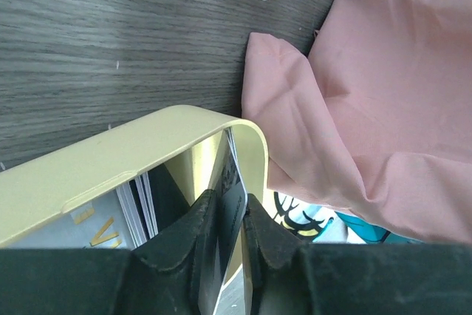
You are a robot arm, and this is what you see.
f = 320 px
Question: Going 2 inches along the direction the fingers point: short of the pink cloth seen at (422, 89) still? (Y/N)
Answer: Y.

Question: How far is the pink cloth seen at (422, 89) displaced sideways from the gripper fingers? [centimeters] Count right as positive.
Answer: 12.8

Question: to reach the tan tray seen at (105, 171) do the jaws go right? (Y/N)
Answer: N.

